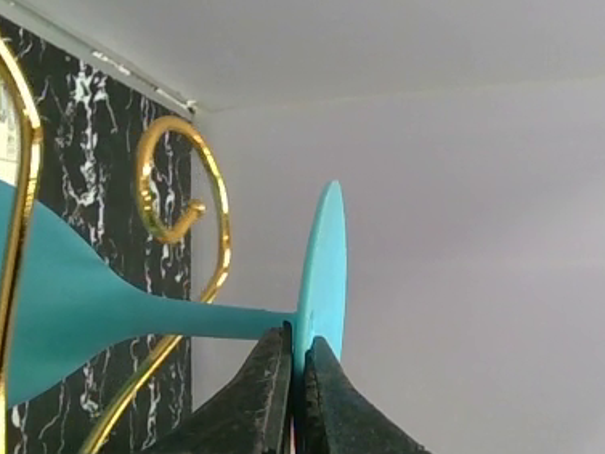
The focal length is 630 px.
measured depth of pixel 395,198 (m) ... 0.875
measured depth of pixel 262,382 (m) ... 0.103
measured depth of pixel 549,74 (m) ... 0.815
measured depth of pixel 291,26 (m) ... 0.705
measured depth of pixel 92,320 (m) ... 0.157
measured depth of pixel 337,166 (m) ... 0.910
